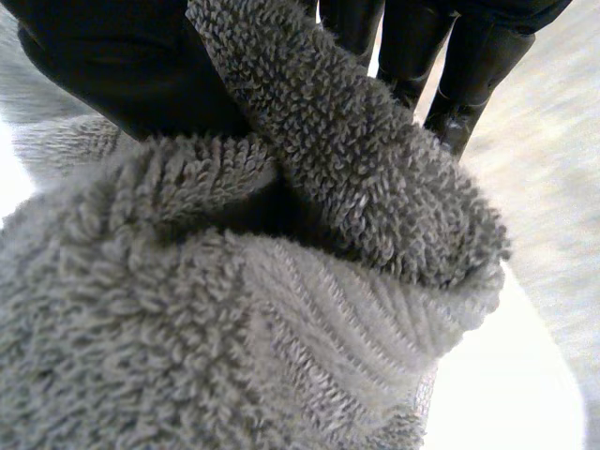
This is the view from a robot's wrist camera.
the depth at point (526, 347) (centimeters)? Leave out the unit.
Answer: 52.9
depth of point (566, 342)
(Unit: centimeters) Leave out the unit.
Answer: 59.2
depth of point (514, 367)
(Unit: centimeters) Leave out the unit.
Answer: 48.1
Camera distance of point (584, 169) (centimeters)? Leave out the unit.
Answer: 53.2
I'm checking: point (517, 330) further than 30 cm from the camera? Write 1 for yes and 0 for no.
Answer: 1
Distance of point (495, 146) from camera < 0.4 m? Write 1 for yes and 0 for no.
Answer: 0
